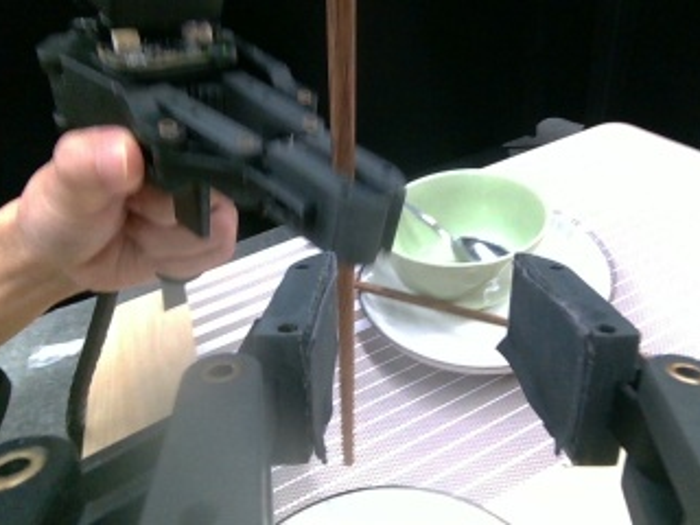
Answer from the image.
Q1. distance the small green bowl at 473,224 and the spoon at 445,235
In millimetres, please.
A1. Around 26 millimetres

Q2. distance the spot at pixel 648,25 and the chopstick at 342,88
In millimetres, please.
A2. Around 1466 millimetres

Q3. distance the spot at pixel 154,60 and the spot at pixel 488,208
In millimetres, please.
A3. Around 270 millimetres

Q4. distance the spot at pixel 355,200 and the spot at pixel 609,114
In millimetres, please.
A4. Around 1594 millimetres

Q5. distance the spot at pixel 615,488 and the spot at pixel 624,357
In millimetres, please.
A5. Around 218 millimetres

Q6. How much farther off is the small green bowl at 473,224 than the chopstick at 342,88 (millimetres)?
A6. Around 246 millimetres

